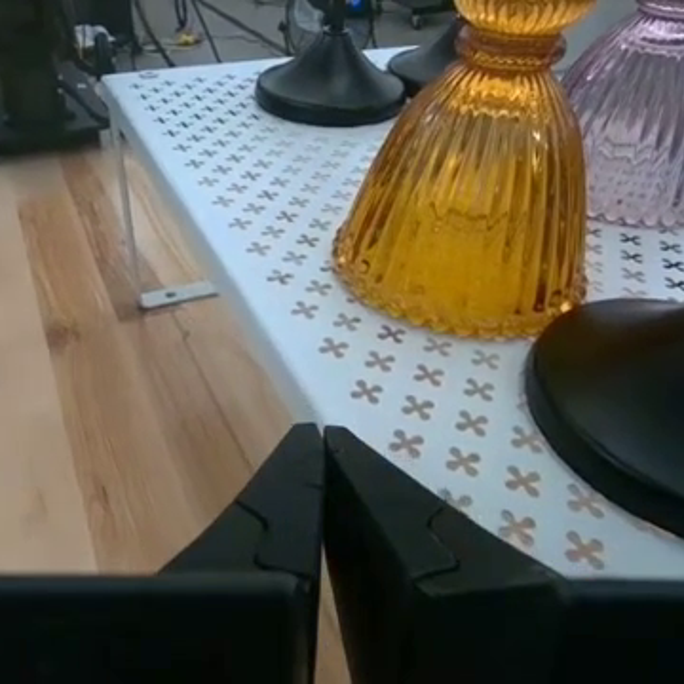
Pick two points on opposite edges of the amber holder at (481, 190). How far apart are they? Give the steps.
Physical span ~ 5.0 cm
Edges: (371, 164), (584, 170)
Span in the image = sqrt((584 - 371)**2 + (170 - 164)**2) = 213 px
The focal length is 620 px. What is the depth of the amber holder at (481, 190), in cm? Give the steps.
Distance from the camera = focal length * physical span / span in the image = 620 * 5.0 / 213 = 14.6 cm
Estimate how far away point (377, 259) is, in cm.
15.7
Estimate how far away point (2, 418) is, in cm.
31.2
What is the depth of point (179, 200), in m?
0.203
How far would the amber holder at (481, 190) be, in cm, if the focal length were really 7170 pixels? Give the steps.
Distance from the camera = focal length * physical span / span in the image = 7170 * 5.0 / 213 = 168.3 cm
